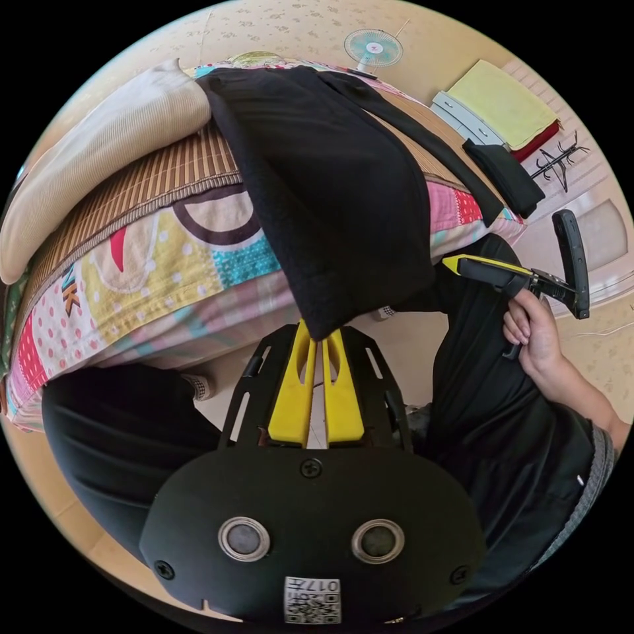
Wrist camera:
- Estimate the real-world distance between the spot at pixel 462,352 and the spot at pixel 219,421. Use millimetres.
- 869mm
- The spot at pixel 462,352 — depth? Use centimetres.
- 27.7cm
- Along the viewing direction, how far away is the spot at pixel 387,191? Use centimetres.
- 16.7cm
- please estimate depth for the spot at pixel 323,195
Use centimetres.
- 14.6cm
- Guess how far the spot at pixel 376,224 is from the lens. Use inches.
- 6.6in
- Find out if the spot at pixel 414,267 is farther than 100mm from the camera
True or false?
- true
